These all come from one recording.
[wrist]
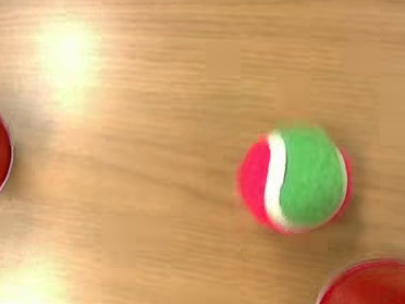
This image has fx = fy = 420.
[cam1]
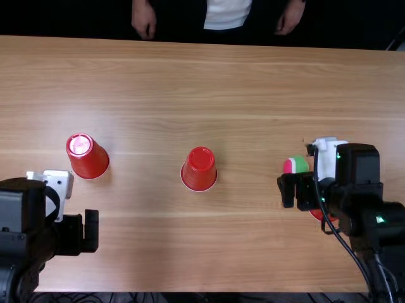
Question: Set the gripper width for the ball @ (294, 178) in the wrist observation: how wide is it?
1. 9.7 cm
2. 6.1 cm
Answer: 2.

